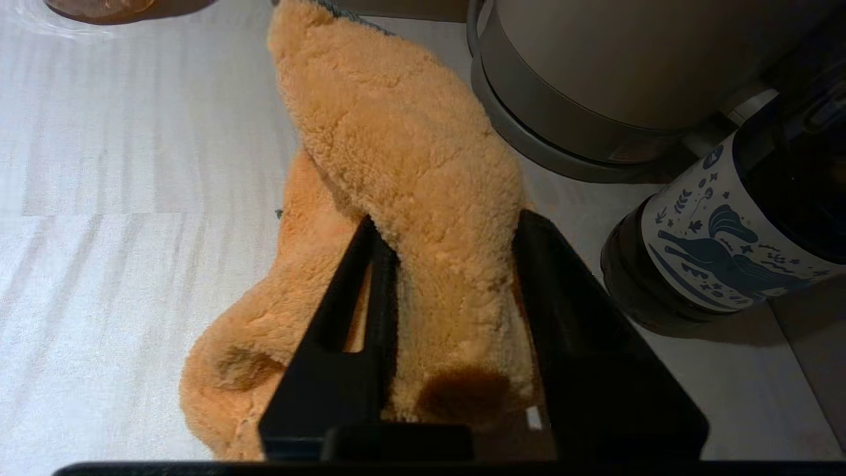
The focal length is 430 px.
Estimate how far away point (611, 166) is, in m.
0.238
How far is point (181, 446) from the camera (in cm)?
15.6
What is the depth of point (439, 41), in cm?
28.4
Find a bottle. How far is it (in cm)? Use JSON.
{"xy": [732, 238], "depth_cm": 15.0}
